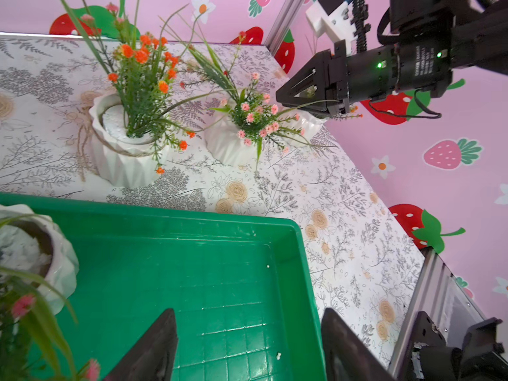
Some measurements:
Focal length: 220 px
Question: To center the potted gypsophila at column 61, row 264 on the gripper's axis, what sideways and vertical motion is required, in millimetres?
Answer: 151 millimeters to the left, 39 millimeters down

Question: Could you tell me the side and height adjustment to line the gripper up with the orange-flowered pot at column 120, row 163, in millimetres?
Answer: 149 millimeters to the left and 1 millimeter up

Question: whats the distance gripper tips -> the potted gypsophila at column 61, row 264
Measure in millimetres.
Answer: 170 millimeters

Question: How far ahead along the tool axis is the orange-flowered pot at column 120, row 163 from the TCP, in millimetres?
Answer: 175 millimeters

